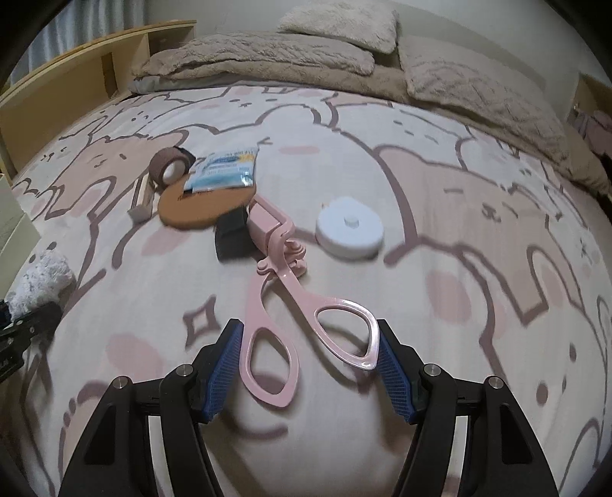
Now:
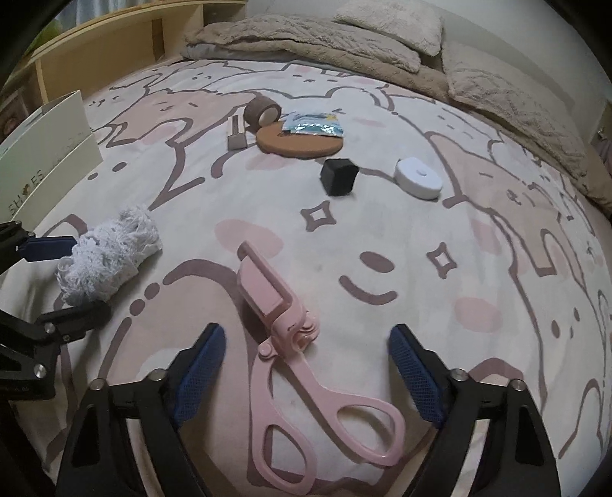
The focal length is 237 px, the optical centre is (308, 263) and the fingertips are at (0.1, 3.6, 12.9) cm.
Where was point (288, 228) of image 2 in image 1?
[168, 344]
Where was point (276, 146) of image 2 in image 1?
[171, 218]
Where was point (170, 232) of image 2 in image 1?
[76, 348]
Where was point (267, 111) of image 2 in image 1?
[172, 166]
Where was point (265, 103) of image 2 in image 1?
[167, 157]
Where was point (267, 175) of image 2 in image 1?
[158, 263]
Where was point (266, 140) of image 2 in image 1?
[162, 210]
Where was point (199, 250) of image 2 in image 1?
[96, 371]
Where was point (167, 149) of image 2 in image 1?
[86, 225]
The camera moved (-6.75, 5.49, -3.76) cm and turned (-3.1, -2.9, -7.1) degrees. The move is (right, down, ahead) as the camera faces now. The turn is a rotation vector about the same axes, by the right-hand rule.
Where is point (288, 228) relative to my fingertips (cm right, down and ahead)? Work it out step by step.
Same point in image 1: (168, 344)
Lens distortion: too large to triangulate
Estimated depth ≈ 16.0 cm
Right of the camera = (x - centre x) * depth / focal length = (288 - 308) * 16.0 / 237 = -1.4 cm
Down from the camera = (y - centre y) * depth / focal length = (228 - 263) * 16.0 / 237 = -2.4 cm
Offset = (right, down, depth) - fingertips = (-1.4, -2.4, 16.0) - (0.1, 3.6, 12.9) = (-1.5, -6.0, 3.1) cm
Would the fingertips close on that exact spot? no
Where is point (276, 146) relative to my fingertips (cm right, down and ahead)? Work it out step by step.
Same point in image 1: (171, 218)
Lens distortion: too large to triangulate
Estimated depth ≈ 21.3 cm
Right of the camera ≈ -3.1 cm
Down from the camera ≈ -11.6 cm
Offset = (right, down, depth) - fingertips = (-3.1, -11.6, 21.3) - (0.1, 3.6, 12.9) = (-3.2, -15.2, 8.4) cm
Would the fingertips close on that exact spot? no
